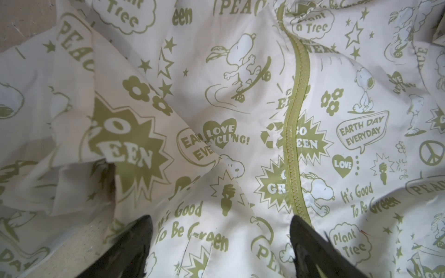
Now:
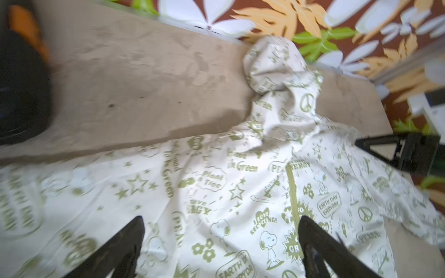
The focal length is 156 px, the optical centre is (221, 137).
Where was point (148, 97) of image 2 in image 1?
out of view
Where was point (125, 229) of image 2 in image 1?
on the gripper
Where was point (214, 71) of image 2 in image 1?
out of view
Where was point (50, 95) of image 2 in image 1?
out of view
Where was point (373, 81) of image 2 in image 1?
out of view
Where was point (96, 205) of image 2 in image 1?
out of view
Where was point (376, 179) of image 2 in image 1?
out of view
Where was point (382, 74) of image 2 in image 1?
out of view
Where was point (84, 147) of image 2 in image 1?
out of view
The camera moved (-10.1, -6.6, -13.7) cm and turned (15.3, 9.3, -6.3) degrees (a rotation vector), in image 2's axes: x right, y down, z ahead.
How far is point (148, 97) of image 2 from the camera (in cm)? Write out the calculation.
In image 1: out of view, so can't triangulate
Estimated depth ≈ 27.1 cm
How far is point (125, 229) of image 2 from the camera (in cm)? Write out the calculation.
In image 1: it moves with the camera, so can't triangulate
Estimated depth ≈ 8.0 cm
